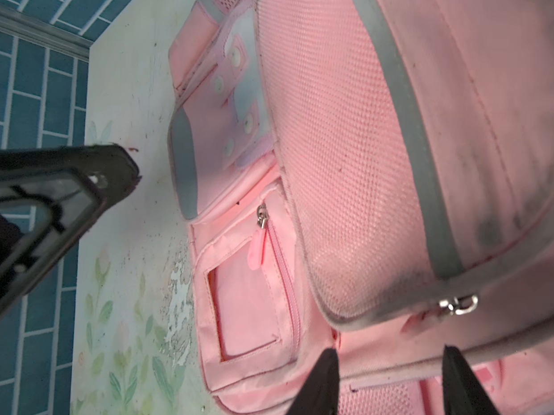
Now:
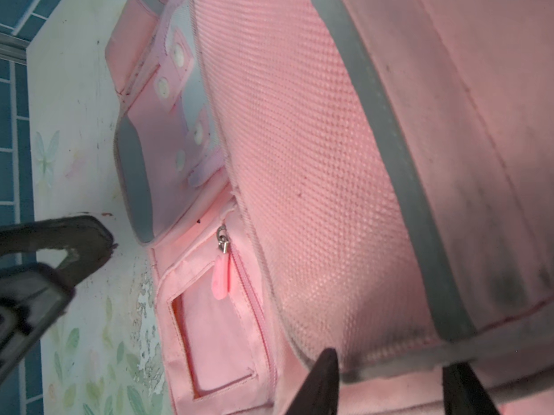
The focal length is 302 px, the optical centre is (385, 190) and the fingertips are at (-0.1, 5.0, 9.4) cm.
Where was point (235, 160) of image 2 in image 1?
[284, 143]
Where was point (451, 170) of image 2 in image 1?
[454, 141]
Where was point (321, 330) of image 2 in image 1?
[345, 284]
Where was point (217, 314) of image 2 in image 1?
[248, 285]
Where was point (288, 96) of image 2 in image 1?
[337, 89]
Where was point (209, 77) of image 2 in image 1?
[266, 75]
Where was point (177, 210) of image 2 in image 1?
[222, 190]
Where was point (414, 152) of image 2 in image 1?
[428, 129]
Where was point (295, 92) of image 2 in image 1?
[342, 87]
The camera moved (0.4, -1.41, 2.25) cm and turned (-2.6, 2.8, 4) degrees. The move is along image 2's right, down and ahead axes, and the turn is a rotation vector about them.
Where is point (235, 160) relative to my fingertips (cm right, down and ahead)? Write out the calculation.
Match in image 1: (284, 143)
Lens distortion: small
Corrected for the turn = (284, 143) rotated by (2.6, -2.8, -4) degrees = (263, 136)
Parallax in x = 263 - 235 = 28 px
Pixels from centre = 263 - 385 = -122 px
Depth = (focal length × move right - pixels from centre × move ahead) / parallax = (302 × 0.4 - (-122) × 2.25) / 28 = (120.8 - (-274.5)) / 28 = 395.3 / 28 = 14.1 cm
Right of the camera = (x - centre x) × depth / focal length = (235 - 385) × 14.1 / 302 = -7.0 cm
Down from the camera = (y - centre y) × depth / focal length = (160 - 190) × 14.1 / 302 = -1.4 cm
Offset = (right, down, depth) - fingertips = (-7.0, -1.4, 14.1) - (-0.1, 5.0, 9.4) = (-6.9, -6.4, 4.7) cm
Between the fingers? no
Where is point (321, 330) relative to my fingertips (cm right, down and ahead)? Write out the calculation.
Match in image 1: (345, 284)
Lens distortion: small
Corrected for the turn = (345, 284) rotated by (2.6, -2.8, -4) degrees = (337, 273)
Parallax in y = 273 - 330 = -57 px
Pixels from centre = 273 - 190 = 83 px
Depth = (focal length × move down - pixels from centre × move ahead) / parallax = (302 × (-1.41) - 83 × 2.25) / (-57) = (-425.82 - 186.75) / (-57) = -612.57 / (-57) = 10.7 cm
Right of the camera ≈ -2.3 cm
Down from the camera ≈ 4.7 cm
Offset = (right, down, depth) - fingertips = (-2.3, 4.7, 10.7) - (-0.1, 5.0, 9.4) = (-2.2, -0.3, 1.3) cm
Between the fingers? maybe
